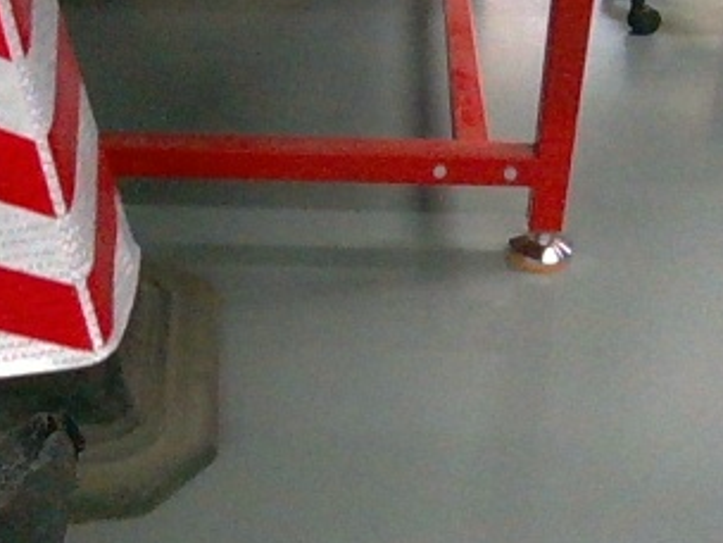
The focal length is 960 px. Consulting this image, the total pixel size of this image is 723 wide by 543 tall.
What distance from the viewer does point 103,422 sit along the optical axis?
34.57 inches

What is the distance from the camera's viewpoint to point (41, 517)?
0.096m

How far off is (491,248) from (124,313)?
488 mm

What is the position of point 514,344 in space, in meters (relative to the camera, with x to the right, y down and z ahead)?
(0.166, 0.079, 1.041)

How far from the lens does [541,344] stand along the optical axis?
1.041 m

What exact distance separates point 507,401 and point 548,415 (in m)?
0.043

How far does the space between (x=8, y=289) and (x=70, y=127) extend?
148 millimetres

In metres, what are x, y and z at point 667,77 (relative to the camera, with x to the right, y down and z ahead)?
(0.538, -0.342, 1.662)

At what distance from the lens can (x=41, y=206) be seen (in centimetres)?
77.9

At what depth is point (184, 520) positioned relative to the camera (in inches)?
33.09

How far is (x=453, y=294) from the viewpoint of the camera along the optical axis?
3.665 ft

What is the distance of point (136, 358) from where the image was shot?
0.916 metres

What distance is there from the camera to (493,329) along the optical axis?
3.481 feet

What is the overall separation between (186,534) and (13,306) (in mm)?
245

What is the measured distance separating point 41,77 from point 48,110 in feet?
0.090

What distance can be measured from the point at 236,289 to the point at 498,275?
0.312 metres

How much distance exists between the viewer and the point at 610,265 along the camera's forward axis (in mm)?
1166

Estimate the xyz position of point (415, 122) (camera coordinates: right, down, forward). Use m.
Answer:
(0.083, -0.235, 1.498)
